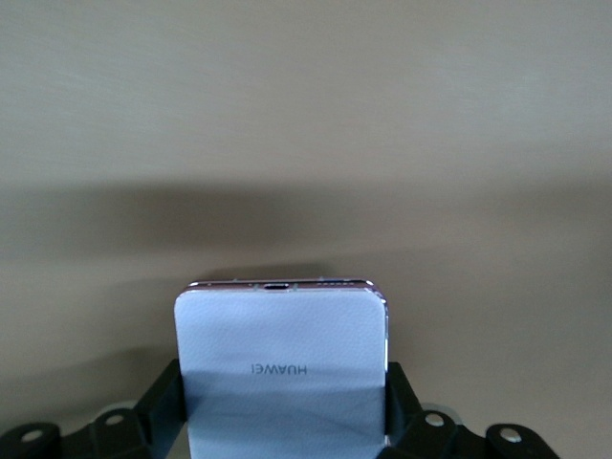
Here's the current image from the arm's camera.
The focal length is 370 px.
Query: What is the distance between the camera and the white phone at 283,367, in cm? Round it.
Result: ~13 cm.
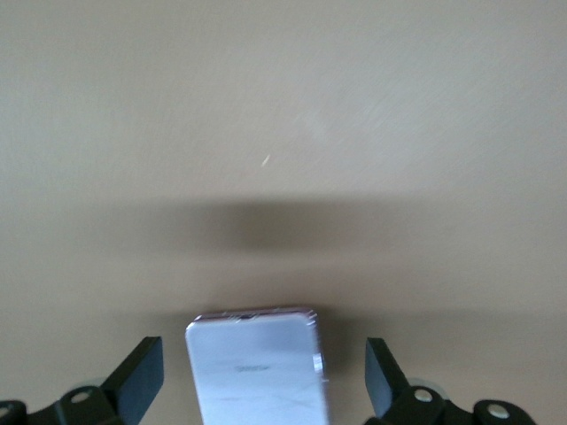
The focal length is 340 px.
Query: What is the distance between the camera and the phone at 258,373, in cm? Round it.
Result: ~18 cm.
